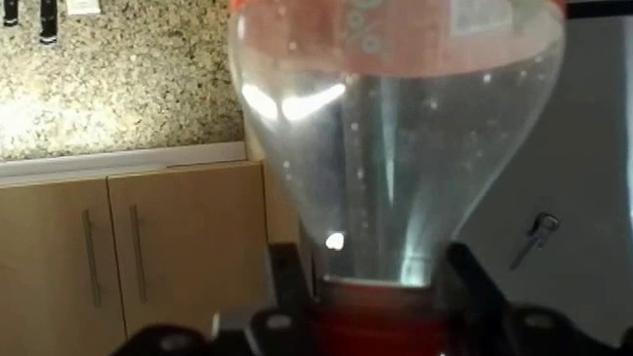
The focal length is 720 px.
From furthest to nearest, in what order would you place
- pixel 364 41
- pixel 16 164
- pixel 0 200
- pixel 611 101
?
pixel 16 164 → pixel 0 200 → pixel 611 101 → pixel 364 41

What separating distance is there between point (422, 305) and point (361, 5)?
0.06m

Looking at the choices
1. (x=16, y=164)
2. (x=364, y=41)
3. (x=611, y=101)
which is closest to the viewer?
(x=364, y=41)

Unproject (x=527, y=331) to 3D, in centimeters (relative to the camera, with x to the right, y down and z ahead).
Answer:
(3.6, 2.7, 12.6)

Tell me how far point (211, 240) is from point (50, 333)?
0.36 meters

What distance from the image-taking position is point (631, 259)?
3.449 feet

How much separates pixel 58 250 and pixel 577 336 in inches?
50.66

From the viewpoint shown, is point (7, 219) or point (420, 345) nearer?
point (420, 345)

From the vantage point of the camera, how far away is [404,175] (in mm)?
140

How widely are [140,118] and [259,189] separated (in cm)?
43.6

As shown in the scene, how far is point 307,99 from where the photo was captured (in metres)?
0.14

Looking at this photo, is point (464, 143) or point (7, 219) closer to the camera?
point (464, 143)

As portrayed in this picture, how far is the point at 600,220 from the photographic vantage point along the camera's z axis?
40.45 inches

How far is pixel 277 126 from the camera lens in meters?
0.14

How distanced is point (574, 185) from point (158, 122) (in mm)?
945

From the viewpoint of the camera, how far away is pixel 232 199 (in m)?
1.32

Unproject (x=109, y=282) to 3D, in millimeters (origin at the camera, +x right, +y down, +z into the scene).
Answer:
(-391, 198, 1315)

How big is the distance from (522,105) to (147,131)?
5.052ft

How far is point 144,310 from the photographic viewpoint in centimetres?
133.1

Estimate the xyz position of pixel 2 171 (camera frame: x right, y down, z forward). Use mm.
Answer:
(-679, -16, 1490)

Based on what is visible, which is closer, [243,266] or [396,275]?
[396,275]

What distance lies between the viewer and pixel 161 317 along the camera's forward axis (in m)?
1.34

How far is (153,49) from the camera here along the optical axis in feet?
5.15
